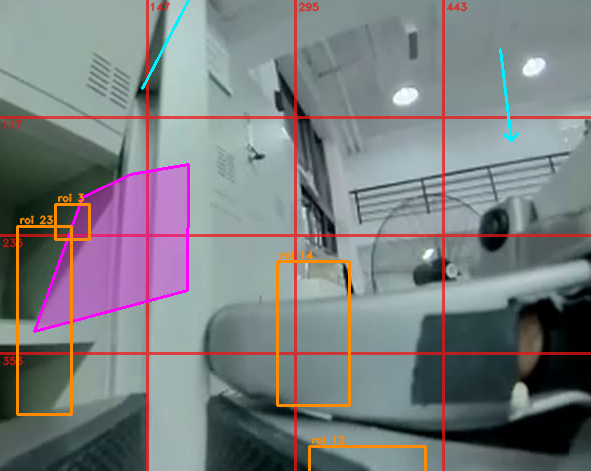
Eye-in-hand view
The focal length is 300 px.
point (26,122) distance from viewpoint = 0.210 meters
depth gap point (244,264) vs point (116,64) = 0.258 meters
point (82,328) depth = 0.277 meters
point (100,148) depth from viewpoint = 0.288 meters
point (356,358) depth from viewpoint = 0.071 meters
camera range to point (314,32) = 1.555 meters
